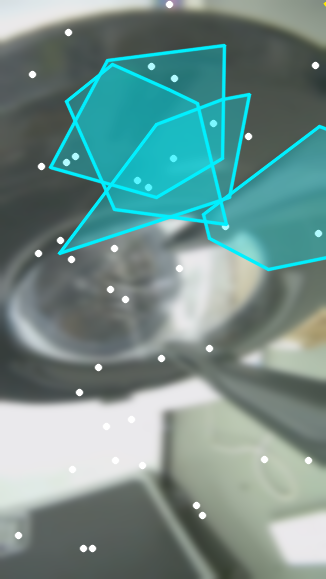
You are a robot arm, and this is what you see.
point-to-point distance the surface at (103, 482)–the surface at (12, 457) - 42.0 centimetres
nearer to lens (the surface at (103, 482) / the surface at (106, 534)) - the surface at (106, 534)
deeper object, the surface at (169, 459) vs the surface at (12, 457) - the surface at (169, 459)
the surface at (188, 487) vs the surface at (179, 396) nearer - the surface at (179, 396)
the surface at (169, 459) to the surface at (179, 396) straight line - 92.3 centimetres
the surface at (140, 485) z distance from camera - 99.0 centimetres
